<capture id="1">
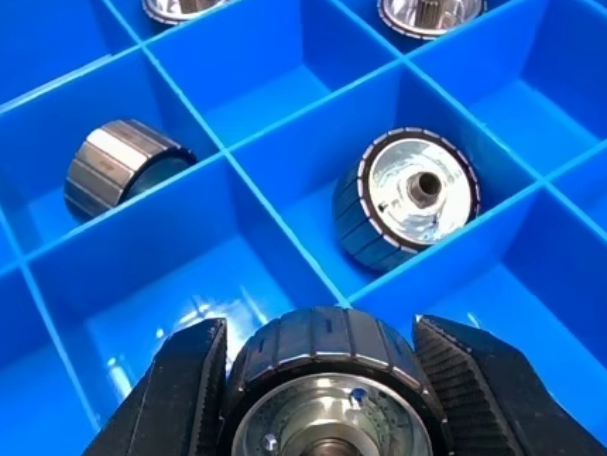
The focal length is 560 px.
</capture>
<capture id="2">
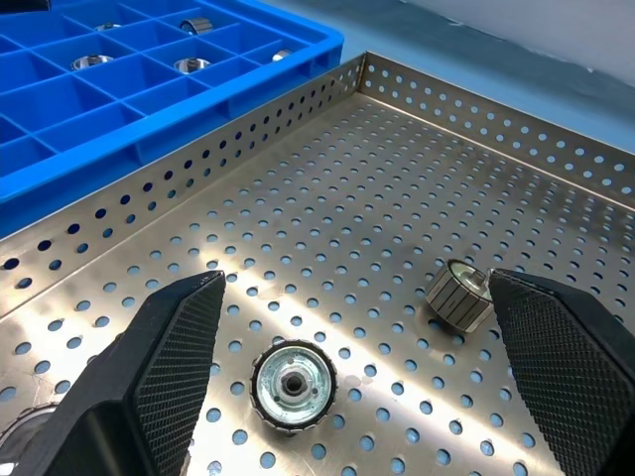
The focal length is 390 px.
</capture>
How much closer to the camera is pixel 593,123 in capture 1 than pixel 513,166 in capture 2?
176 mm

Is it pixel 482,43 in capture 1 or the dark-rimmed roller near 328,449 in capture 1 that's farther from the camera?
Pixel 482,43 in capture 1

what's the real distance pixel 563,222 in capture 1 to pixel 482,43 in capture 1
Roughly 67 mm

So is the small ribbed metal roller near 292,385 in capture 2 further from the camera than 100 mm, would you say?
Yes

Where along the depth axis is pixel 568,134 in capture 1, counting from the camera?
Roughly 189 mm

